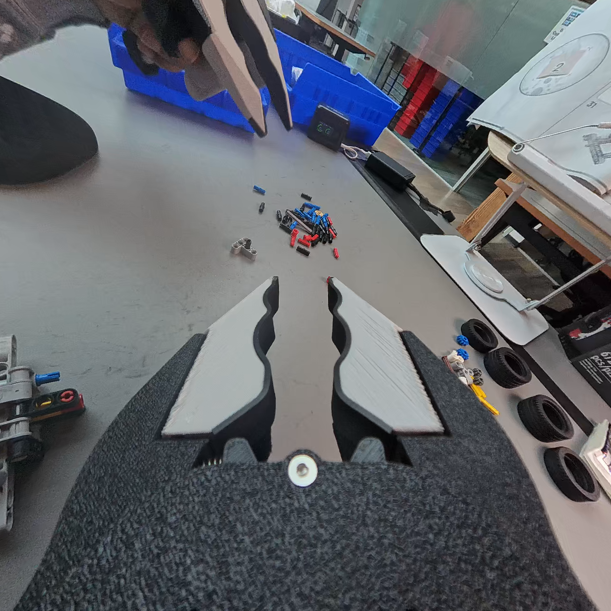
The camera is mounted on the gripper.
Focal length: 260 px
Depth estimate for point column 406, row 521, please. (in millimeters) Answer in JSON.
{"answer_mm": 45}

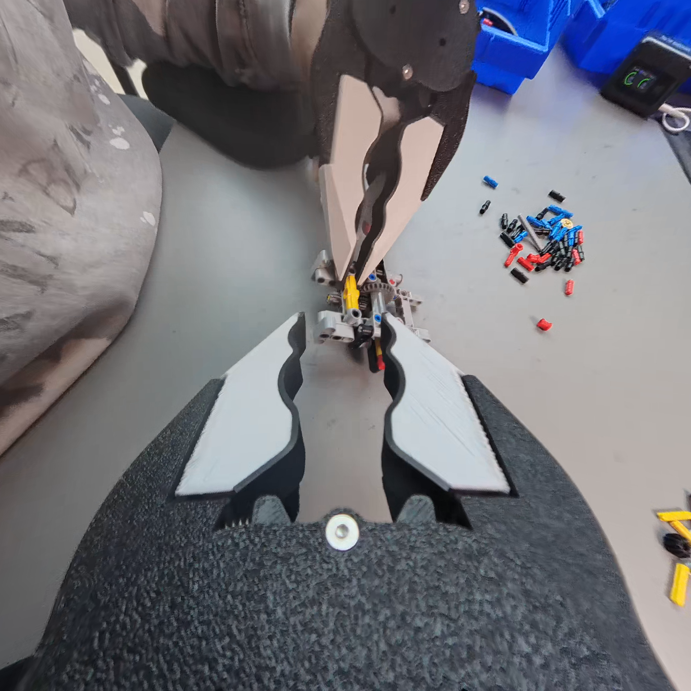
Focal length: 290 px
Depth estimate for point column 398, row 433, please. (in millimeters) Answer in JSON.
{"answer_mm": 75}

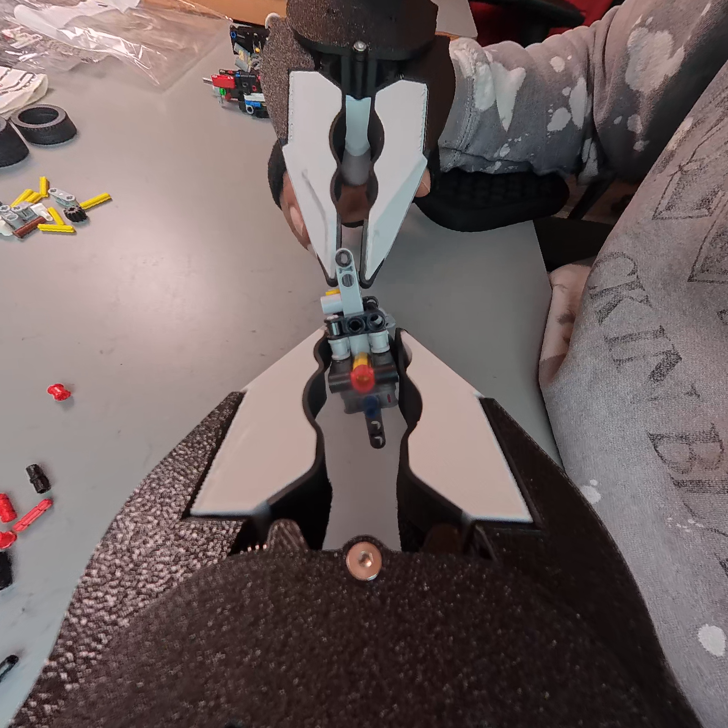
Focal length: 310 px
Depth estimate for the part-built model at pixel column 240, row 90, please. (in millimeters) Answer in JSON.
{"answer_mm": 337}

